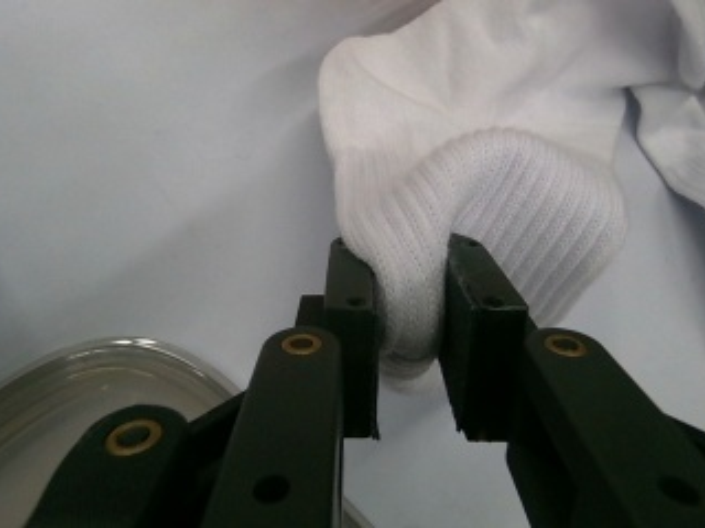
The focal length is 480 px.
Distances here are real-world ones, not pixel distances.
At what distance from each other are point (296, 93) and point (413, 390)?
0.329 feet

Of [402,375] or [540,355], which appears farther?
[402,375]

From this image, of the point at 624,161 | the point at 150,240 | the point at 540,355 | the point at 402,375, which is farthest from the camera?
the point at 624,161

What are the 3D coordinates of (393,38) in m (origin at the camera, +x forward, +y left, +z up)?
(0.167, -0.014, 0.079)

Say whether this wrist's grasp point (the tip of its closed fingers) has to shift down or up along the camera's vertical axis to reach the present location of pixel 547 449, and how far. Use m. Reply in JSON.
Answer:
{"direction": "down", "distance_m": 0.024}

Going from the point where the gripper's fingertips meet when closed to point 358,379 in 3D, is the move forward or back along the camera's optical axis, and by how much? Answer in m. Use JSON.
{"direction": "back", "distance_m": 0.031}

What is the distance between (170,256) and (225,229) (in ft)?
0.054

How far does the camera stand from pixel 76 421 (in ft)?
0.360

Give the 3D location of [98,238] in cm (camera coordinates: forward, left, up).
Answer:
(12.5, 6.6, 0.7)

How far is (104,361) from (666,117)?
22.8 cm

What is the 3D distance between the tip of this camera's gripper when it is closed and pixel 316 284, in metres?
0.035

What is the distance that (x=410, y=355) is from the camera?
3.94 inches

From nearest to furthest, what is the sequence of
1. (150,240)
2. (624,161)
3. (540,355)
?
1. (540,355)
2. (150,240)
3. (624,161)

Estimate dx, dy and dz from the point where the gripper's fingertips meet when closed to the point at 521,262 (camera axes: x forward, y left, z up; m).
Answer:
(0.013, -0.033, 0.002)

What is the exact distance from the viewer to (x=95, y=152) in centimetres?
13.1

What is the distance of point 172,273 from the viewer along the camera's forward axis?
128mm

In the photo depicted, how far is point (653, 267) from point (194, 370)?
0.167m

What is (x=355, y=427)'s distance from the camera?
8.1 cm

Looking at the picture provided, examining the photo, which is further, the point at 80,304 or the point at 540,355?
the point at 80,304

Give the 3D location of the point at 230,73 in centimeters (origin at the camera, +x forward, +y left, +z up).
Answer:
(15.1, 3.9, 6.0)

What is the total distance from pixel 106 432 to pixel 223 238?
8.1 centimetres

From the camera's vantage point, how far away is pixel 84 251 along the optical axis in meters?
0.123

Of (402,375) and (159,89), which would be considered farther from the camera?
(159,89)

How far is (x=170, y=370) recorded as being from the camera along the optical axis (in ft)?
0.391

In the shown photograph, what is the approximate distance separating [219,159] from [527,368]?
10.7 cm

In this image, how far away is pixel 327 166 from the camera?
15.1 centimetres

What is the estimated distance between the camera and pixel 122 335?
12.0 centimetres
